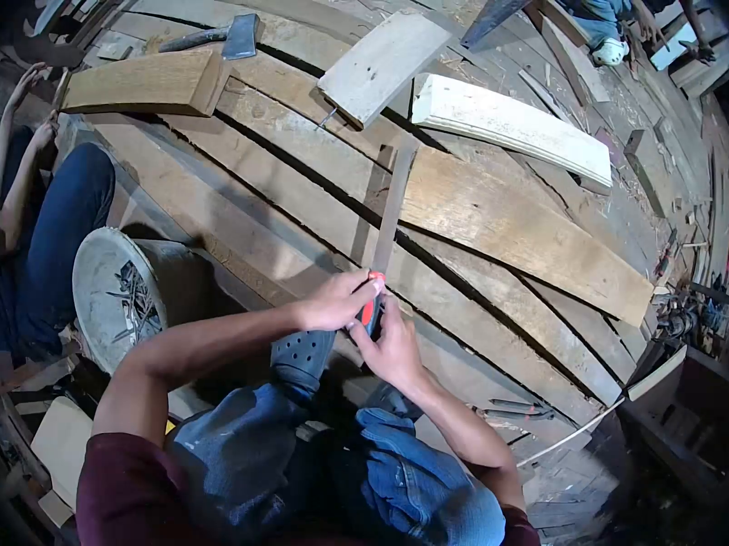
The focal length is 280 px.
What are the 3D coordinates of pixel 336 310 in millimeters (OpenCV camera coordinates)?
(-35, 47, 346)

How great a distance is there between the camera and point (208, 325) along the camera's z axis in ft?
0.908

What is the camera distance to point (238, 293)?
52.0 cm

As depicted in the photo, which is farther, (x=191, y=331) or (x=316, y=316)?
(x=316, y=316)

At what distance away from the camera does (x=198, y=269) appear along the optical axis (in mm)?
465

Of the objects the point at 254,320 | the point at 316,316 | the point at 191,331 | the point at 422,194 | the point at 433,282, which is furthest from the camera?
the point at 433,282

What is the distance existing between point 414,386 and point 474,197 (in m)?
0.276

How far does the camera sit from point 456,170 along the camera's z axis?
371 millimetres

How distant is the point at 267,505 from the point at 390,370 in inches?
8.83

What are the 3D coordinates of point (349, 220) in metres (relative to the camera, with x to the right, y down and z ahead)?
(-0.024, -0.085, 0.452)

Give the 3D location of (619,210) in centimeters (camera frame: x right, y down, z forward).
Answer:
(75.5, -18.5, 55.4)

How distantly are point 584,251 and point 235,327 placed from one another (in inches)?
22.15

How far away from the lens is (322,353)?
477mm

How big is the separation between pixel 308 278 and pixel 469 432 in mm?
346

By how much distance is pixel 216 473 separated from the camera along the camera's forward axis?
150 mm

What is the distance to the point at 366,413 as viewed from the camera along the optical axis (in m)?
0.480

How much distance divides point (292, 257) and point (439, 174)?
268mm

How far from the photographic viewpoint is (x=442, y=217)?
0.379 metres

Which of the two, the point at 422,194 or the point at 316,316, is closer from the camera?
the point at 316,316

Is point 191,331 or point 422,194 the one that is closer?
point 191,331

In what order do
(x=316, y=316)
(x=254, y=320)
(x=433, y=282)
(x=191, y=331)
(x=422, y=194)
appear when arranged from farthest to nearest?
(x=433, y=282) → (x=422, y=194) → (x=316, y=316) → (x=254, y=320) → (x=191, y=331)

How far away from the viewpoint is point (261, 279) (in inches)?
23.02

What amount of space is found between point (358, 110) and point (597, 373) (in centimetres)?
83.2
